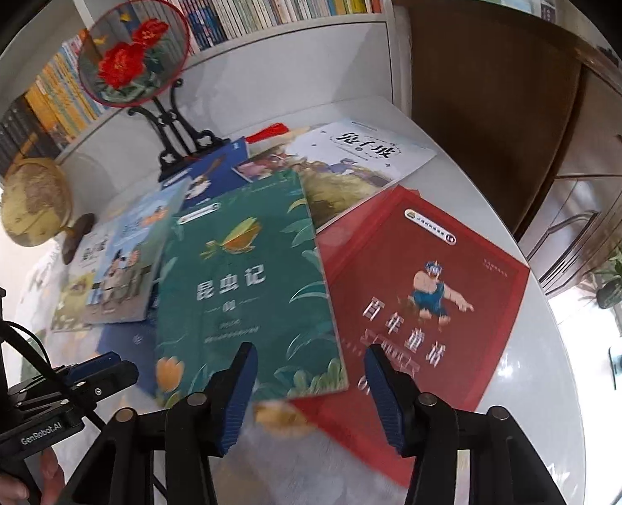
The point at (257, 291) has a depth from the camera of 0.20 metres.
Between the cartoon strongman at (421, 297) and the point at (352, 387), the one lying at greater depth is the cartoon strongman at (421, 297).
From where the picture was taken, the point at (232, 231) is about 0.24 metres away.
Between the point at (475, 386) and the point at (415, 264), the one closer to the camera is the point at (475, 386).
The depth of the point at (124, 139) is 0.39 metres.
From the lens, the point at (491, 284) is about 0.18 metres away.
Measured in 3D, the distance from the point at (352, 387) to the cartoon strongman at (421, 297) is 0.09 metres.
